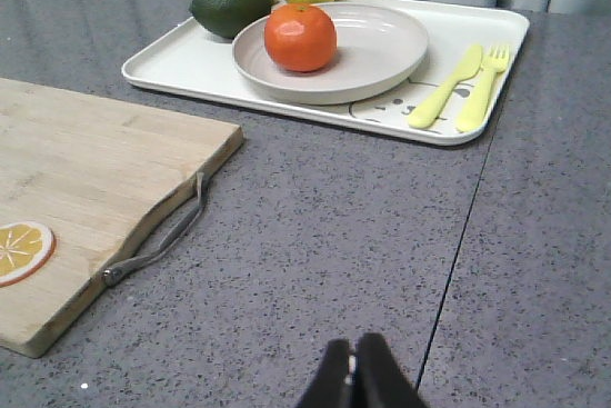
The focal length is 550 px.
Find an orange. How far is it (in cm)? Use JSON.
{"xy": [300, 30], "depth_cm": 51.4}
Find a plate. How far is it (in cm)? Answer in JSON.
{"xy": [383, 41], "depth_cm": 59.7}
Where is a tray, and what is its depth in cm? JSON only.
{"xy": [189, 62], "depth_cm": 58.6}
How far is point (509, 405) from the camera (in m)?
0.291
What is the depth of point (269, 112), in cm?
51.4
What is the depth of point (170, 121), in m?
0.479
